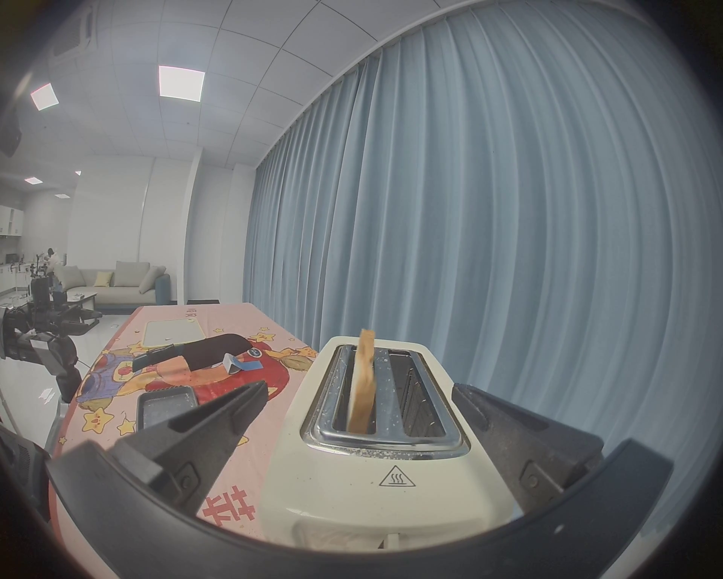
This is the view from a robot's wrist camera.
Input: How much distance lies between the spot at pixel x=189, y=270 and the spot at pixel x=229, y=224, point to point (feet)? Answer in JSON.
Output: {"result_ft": 3.9}
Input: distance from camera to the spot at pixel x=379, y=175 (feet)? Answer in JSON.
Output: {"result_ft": 3.3}
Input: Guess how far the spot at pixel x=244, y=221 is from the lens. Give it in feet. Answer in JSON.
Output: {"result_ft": 11.3}
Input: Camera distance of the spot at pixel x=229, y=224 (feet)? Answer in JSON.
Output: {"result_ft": 10.8}
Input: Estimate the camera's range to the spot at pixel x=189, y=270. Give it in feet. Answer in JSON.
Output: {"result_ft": 9.8}
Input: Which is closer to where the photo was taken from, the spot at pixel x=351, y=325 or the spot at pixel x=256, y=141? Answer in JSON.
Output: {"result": "spot at pixel x=351, y=325"}
